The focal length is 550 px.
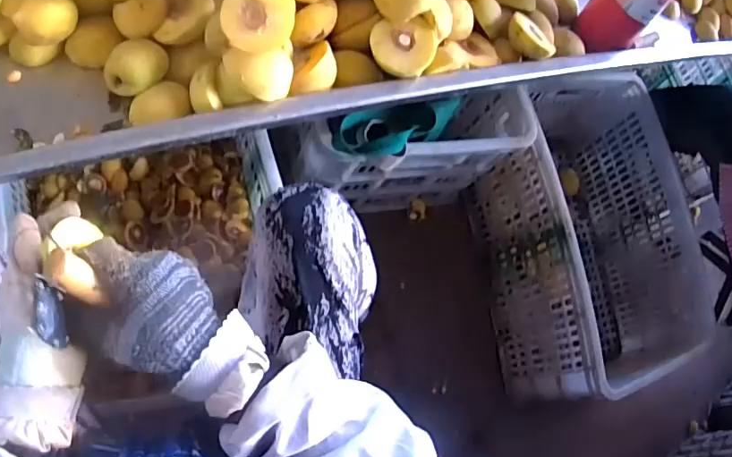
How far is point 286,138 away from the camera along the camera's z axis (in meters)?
0.843

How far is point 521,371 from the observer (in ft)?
3.055

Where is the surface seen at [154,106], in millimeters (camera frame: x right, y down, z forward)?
(-193, -114, 473)

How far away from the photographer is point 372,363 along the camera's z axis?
2.972ft

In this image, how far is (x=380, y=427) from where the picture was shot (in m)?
0.367

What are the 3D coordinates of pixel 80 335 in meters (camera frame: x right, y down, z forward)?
(-0.189, 0.075, 0.330)

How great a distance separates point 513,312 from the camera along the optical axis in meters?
0.956

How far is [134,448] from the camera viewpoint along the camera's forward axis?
0.469 meters

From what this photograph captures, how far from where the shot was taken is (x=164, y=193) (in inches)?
27.91

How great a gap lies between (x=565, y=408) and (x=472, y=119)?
1.831 feet

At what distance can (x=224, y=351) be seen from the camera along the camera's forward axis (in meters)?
0.334

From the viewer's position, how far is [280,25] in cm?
44.8

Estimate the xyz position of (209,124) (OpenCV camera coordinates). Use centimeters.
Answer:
(-13.5, -9.1, 46.1)
